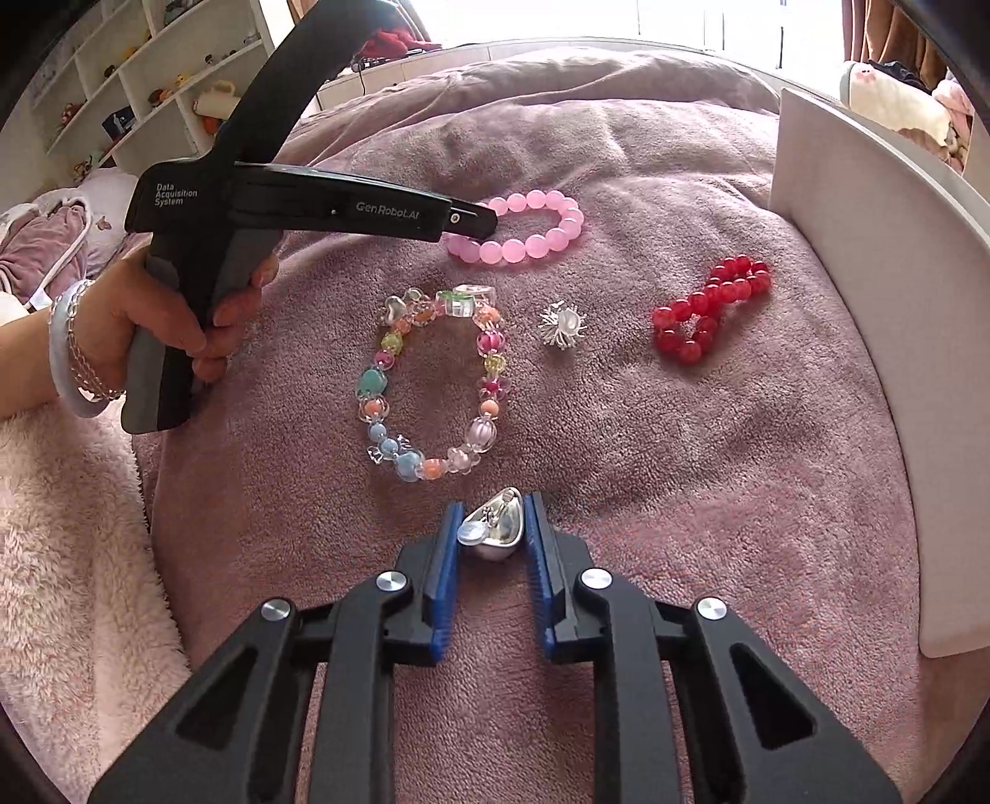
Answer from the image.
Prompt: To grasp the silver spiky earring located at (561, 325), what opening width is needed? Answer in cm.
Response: 1.8 cm

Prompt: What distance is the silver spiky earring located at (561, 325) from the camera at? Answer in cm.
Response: 14.5 cm

